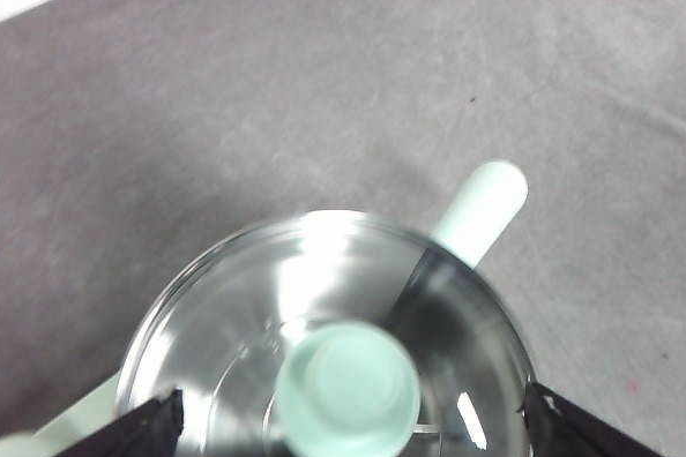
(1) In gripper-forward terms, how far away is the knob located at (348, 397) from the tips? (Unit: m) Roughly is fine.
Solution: Approx. 0.03m.
